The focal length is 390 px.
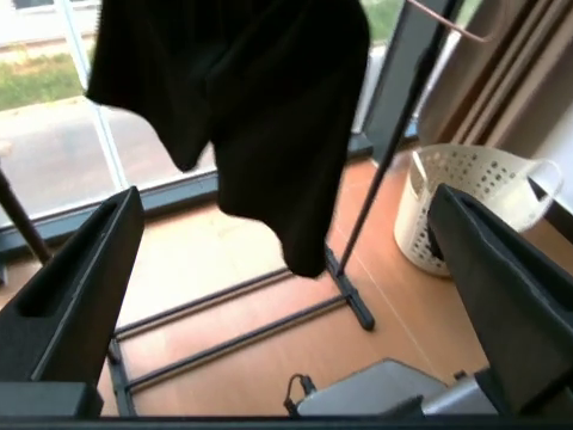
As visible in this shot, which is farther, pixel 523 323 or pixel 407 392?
pixel 407 392

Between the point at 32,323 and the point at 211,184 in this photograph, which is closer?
the point at 32,323

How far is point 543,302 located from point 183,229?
1.36 m

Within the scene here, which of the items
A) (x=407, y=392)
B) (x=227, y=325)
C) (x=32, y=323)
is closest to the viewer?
(x=32, y=323)

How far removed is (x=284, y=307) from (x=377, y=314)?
320mm

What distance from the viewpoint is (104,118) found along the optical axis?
118.0cm

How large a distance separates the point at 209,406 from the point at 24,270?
0.79m

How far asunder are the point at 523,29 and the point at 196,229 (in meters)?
1.30

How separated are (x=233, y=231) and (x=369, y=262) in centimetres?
51.8

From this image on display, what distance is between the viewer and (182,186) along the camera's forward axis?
145.7 centimetres

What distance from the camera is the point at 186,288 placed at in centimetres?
128.4

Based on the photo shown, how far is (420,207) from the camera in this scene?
127.9cm

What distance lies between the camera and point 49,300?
0.13 m

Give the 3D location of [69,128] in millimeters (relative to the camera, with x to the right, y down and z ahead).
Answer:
(-667, -266, 1143)

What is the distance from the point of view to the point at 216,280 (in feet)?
4.32

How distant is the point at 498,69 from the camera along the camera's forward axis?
56.10 inches

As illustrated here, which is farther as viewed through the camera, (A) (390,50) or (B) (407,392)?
(A) (390,50)

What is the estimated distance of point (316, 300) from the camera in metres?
1.33

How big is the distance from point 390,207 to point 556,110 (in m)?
0.71

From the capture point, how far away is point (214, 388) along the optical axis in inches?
44.10

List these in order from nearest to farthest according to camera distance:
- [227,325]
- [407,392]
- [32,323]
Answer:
[32,323], [407,392], [227,325]

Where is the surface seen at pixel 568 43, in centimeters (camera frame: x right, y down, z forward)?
(91.2, -55.6, 130.8)

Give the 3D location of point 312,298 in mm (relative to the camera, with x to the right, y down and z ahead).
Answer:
(85, 286, 1337)
